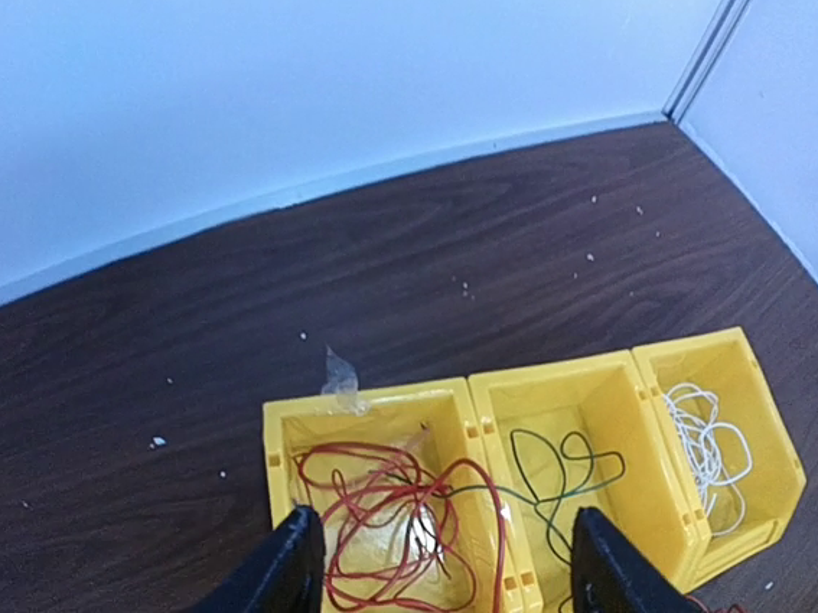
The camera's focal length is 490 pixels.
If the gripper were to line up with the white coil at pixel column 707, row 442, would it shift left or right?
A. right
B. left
A.
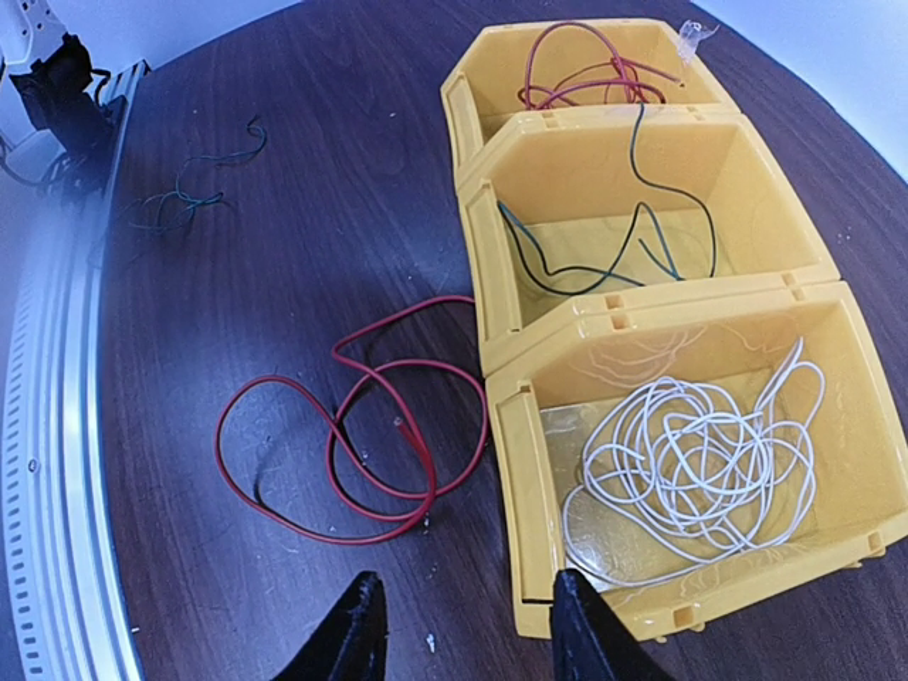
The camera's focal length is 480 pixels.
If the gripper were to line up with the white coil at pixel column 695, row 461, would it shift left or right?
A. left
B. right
B.
